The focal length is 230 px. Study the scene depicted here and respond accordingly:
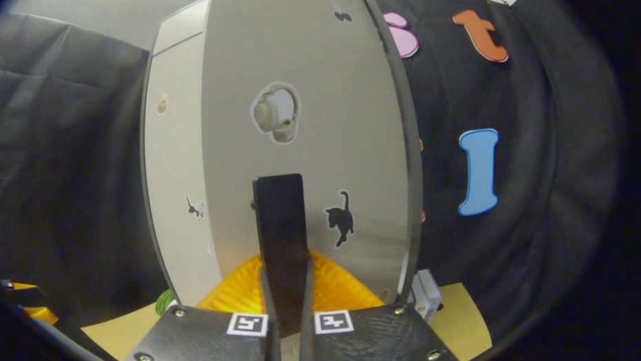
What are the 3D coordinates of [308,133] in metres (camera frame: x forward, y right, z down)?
(0.142, -0.008, -0.035)

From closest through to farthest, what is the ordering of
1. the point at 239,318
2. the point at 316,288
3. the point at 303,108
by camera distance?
the point at 239,318 → the point at 316,288 → the point at 303,108

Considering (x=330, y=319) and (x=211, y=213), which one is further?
(x=211, y=213)

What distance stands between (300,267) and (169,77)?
17.8cm

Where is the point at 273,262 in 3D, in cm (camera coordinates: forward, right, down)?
(11.7, -2.5, 5.4)

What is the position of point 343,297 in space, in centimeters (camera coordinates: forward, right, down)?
(9.6, 1.4, 6.6)

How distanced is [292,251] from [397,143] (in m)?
0.12

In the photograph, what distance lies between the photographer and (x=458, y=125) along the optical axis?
0.45 metres

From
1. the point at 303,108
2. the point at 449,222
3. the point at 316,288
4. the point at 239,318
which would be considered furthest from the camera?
the point at 449,222

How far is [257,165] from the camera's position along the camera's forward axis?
128 millimetres

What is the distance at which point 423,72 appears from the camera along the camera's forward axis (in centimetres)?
40.6

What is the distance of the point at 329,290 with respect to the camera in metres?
0.10

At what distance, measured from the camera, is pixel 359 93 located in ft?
0.51

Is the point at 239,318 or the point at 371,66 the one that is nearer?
the point at 239,318

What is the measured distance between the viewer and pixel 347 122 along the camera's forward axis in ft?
0.50

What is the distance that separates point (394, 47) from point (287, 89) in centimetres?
11.5

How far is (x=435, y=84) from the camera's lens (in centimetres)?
42.0

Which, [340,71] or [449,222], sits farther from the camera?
[449,222]

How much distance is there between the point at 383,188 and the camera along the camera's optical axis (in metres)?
0.17

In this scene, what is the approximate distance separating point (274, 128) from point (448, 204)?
1.704 ft

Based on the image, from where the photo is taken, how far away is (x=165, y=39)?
120 mm

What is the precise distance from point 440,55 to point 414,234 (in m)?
0.52

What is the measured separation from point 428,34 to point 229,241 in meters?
0.62
